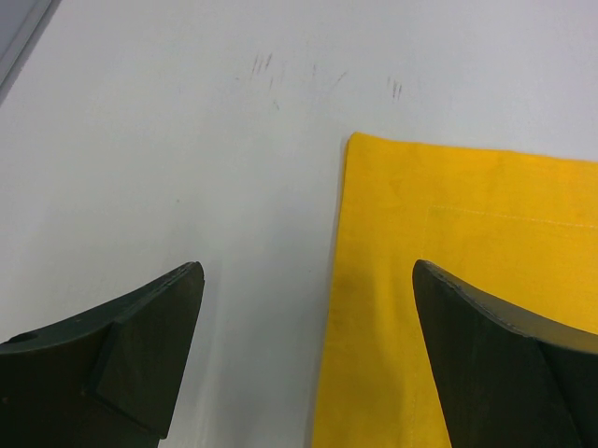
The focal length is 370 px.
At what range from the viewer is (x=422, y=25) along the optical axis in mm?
265

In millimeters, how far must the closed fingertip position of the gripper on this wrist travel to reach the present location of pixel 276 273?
43

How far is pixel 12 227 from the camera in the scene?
20.0 cm

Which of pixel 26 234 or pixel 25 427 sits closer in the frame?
pixel 25 427

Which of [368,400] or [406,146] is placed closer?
[368,400]

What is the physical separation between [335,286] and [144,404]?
108 millimetres

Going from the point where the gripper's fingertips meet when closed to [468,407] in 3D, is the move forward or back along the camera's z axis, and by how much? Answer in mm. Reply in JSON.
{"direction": "back", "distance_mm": 51}

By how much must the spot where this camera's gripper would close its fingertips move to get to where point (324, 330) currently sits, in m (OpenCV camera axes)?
(0.009, 0.033, 0.028)

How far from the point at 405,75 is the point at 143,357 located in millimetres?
230

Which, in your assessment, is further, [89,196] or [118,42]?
[118,42]

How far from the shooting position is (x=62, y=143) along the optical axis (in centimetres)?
22.3

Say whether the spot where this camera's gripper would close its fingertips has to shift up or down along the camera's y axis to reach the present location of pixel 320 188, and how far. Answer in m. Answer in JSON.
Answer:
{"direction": "up", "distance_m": 0.040}

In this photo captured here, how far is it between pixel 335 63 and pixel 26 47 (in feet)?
0.723

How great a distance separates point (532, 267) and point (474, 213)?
40 millimetres

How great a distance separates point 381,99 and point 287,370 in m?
0.173

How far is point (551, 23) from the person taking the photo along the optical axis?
0.871ft

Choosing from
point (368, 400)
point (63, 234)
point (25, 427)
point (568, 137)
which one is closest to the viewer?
point (25, 427)

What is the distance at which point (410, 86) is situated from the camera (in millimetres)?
241

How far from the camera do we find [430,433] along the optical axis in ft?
0.521

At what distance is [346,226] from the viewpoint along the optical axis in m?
0.199

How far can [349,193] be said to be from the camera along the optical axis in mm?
207

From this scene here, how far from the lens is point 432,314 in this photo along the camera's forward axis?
0.126m

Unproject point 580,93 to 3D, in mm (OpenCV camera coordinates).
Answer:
(183, -86, 238)

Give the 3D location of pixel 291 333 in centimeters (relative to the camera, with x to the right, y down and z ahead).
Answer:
(-0.6, 5.3, 17.7)

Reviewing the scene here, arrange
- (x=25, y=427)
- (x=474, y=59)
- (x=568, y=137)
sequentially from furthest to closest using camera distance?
(x=474, y=59)
(x=568, y=137)
(x=25, y=427)

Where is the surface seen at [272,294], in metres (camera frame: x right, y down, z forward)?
(-0.016, 0.035, 0.185)

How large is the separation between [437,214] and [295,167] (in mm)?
85
